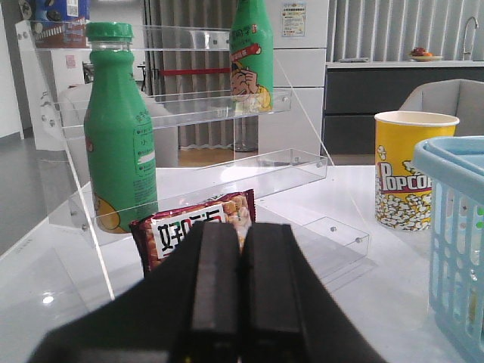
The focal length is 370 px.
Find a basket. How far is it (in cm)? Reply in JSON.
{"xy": [457, 228], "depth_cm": 33.6}
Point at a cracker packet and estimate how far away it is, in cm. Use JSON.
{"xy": [173, 231], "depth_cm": 35.9}
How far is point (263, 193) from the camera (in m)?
0.491
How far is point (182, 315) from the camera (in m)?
0.068
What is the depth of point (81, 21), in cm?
46.2
